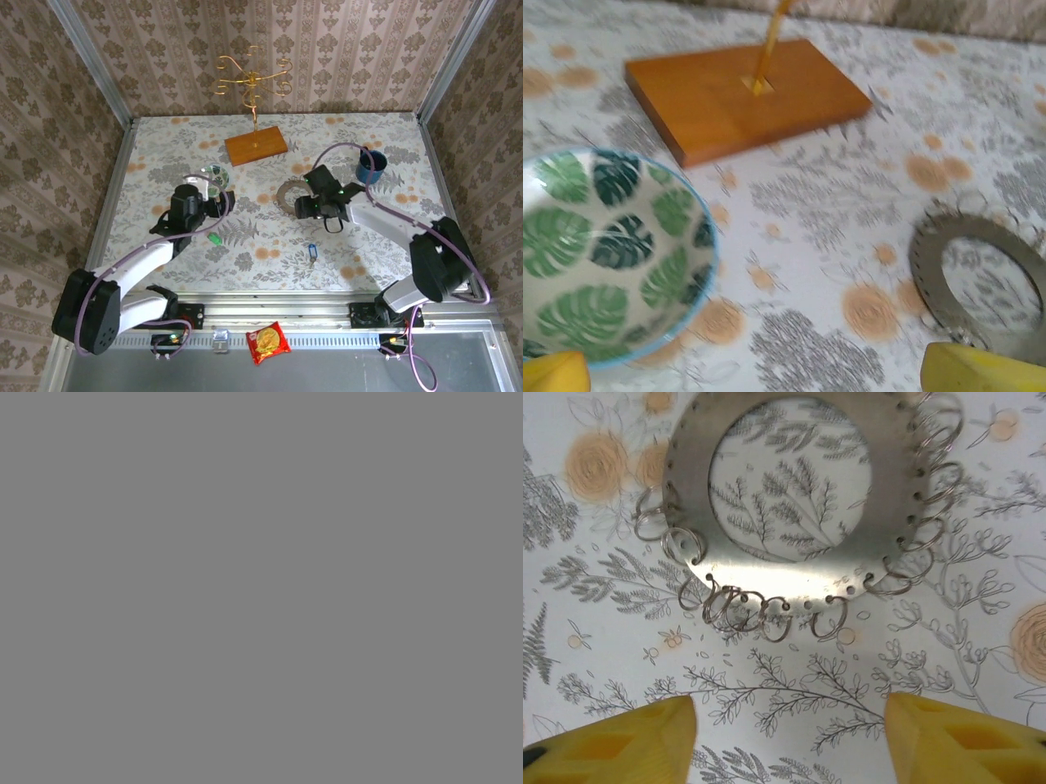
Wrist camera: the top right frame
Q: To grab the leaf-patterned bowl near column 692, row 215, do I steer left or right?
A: left
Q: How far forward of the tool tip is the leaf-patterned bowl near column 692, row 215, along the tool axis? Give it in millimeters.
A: approx. 123 mm
